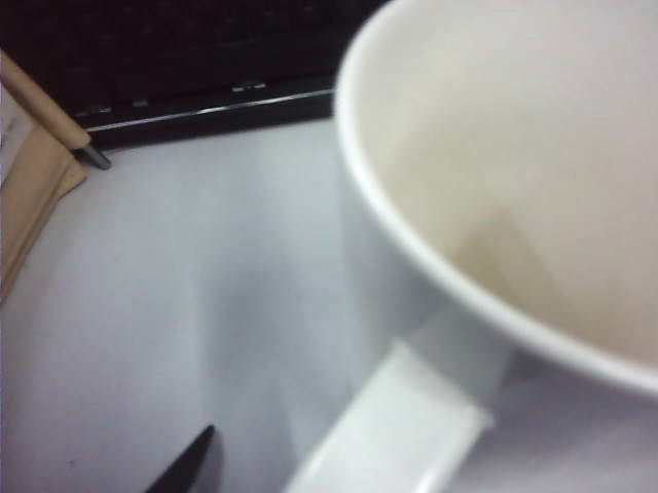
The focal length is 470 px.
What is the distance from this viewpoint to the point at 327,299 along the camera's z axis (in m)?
0.18

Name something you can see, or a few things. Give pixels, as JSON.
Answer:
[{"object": "handle", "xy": [401, 432]}]

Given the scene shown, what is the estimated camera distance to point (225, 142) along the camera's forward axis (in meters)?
0.23

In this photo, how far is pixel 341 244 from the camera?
0.20m

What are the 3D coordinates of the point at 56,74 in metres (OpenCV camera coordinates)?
(-0.127, -0.078, 0.211)

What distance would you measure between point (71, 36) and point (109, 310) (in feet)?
0.45

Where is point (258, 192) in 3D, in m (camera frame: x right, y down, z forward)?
(-0.036, -0.025, 0.214)

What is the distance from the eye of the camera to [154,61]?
0.703ft

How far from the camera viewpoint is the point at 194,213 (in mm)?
207

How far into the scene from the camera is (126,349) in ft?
0.56

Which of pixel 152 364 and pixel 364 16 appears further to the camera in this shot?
pixel 364 16

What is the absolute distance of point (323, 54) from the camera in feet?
0.73

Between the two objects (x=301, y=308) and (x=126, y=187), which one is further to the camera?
(x=126, y=187)

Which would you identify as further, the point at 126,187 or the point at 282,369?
the point at 126,187

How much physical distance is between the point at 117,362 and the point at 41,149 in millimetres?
98

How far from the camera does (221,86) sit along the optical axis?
0.725 ft

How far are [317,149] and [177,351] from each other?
0.379 feet

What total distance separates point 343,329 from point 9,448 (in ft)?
0.39
